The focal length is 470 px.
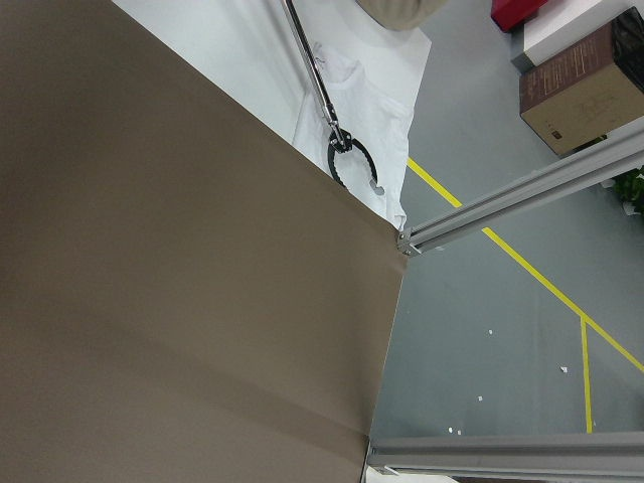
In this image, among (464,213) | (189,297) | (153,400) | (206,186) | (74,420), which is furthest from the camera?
(464,213)

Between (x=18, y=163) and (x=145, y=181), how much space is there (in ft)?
0.387

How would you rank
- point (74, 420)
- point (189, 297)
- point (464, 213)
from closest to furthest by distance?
point (74, 420) < point (189, 297) < point (464, 213)

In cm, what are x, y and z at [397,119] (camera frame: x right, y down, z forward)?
(16.1, -26.0, 100.3)

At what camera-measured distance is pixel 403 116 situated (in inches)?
39.94

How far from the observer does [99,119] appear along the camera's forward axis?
49.6 cm

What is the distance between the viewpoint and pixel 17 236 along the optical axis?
41.2 centimetres

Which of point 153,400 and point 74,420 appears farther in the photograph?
point 153,400

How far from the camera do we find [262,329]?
548 mm

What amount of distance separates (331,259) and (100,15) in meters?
0.411

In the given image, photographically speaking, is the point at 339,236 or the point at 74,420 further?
the point at 339,236

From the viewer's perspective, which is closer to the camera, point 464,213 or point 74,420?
point 74,420

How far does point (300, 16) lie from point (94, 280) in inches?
26.73

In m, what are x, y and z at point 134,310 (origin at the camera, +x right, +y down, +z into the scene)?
(-0.187, 0.070, 0.461)

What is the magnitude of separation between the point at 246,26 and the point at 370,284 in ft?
1.549

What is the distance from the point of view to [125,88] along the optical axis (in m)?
0.528

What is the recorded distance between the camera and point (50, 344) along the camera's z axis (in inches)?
15.95

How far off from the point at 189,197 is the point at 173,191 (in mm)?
20

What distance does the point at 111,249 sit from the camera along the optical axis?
1.518ft

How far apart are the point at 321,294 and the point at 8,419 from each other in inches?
14.23

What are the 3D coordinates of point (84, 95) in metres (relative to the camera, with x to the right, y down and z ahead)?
(-0.254, -0.154, 0.493)

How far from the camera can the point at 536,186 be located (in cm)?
59.7

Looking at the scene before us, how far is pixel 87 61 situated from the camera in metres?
0.508
